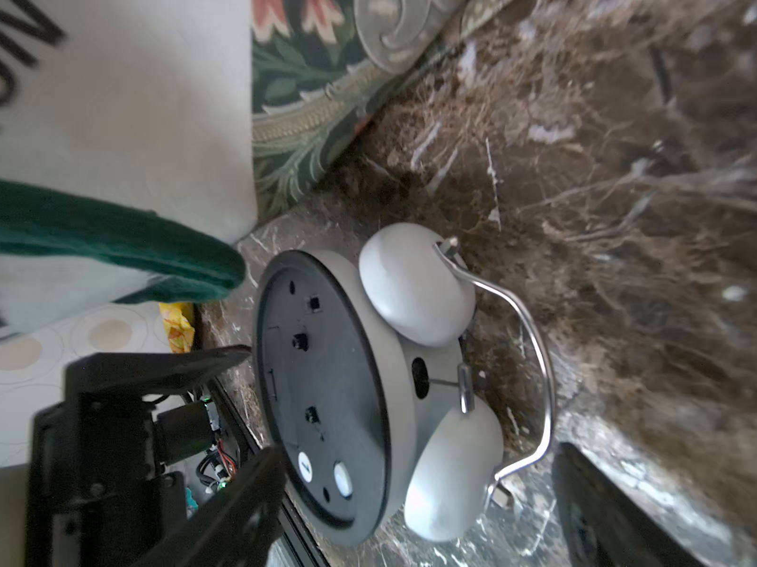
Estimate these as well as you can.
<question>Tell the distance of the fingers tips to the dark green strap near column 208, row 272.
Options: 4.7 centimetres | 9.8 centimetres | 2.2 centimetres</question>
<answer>9.8 centimetres</answer>
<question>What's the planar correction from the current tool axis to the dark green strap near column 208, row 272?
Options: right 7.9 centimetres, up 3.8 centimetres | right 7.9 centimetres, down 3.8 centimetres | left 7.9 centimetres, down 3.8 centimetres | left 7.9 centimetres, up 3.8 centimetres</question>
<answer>left 7.9 centimetres, up 3.8 centimetres</answer>
